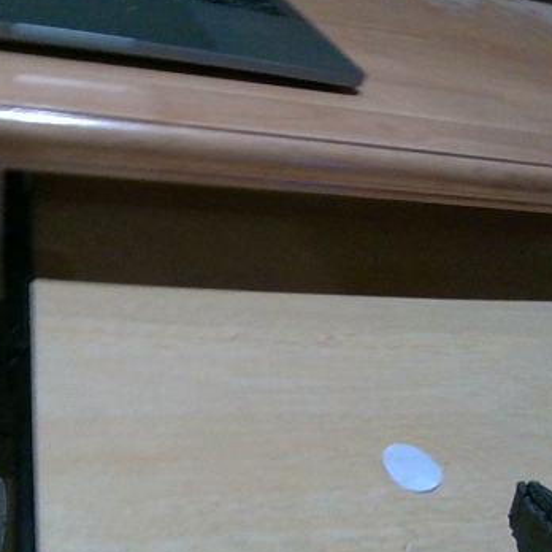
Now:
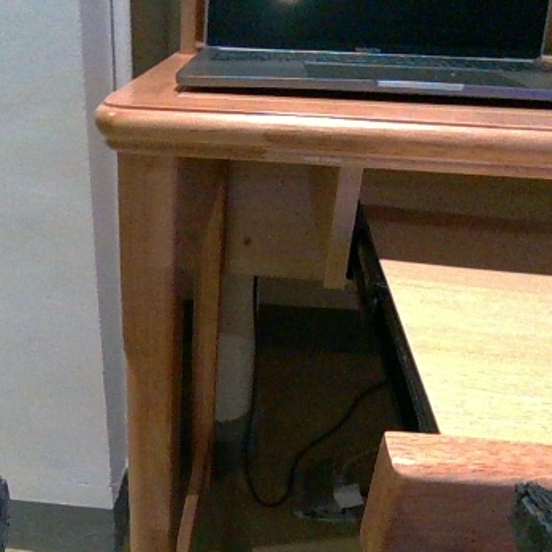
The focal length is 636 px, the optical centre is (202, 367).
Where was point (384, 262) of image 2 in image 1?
[40, 287]
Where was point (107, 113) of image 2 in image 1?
out of view
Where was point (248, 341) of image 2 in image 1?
out of view
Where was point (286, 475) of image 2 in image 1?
hidden
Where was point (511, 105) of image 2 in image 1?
[195, 71]
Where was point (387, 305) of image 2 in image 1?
[25, 373]
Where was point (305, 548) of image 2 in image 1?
hidden
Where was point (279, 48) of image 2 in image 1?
out of view
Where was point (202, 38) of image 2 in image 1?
out of view
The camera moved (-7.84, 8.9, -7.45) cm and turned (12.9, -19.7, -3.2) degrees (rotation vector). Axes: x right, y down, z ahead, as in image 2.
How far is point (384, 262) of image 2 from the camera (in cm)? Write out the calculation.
Match in image 1: (40, 287)
Lens distortion: small
Corrected for the turn = (40, 287) rotated by (-12.9, 19.7, 3.2) degrees = (264, 430)
Disparity in y = 430 − 262 = 168 px
Pixels from centre = 430 − 367 = 63 px
Depth = (focal length × move down − pixels from centre × move ahead) / disparity = (636 × 8.9 − 63 × (-7.45)) / 168 = (5660.4 − (-469.35)) / 168 = 6129.75 / 168 = 36.5 cm
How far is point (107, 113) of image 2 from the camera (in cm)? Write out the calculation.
Match in image 1: out of view, so can't triangulate
Estimated depth ≈ 34.3 cm
